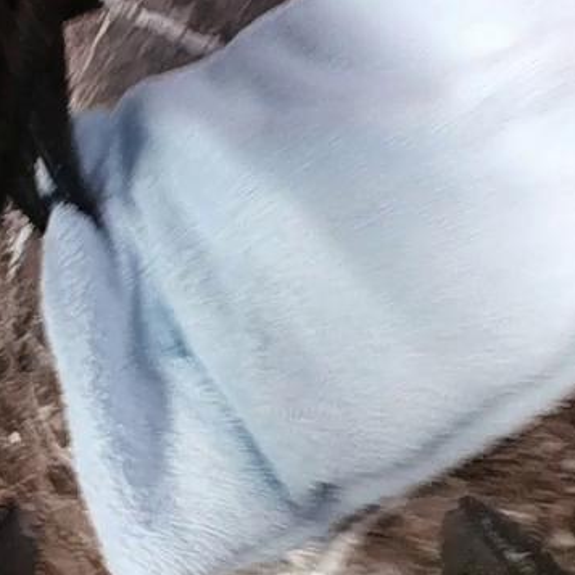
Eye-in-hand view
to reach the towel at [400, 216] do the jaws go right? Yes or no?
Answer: Yes.
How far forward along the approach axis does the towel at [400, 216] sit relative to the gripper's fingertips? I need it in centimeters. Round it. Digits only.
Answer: 8
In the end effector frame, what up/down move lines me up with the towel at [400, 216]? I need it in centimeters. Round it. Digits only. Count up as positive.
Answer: +3
